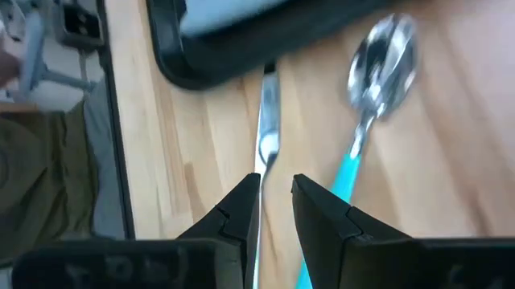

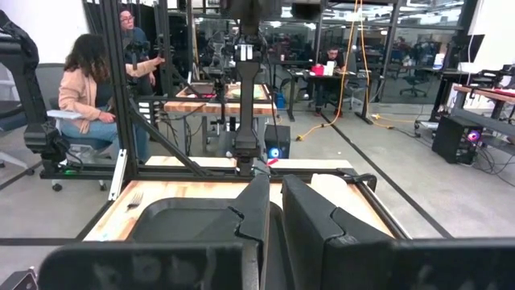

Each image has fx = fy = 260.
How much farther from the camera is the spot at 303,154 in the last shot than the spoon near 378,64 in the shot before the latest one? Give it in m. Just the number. 2.859
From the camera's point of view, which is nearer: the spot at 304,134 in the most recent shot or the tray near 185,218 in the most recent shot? tray near 185,218 in the most recent shot
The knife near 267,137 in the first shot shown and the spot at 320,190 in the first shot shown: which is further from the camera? knife near 267,137 in the first shot shown
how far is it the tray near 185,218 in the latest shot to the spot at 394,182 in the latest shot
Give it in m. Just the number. 2.387
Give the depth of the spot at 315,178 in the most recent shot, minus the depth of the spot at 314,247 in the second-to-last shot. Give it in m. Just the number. 0.780
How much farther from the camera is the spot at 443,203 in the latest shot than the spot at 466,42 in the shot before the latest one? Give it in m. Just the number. 2.046
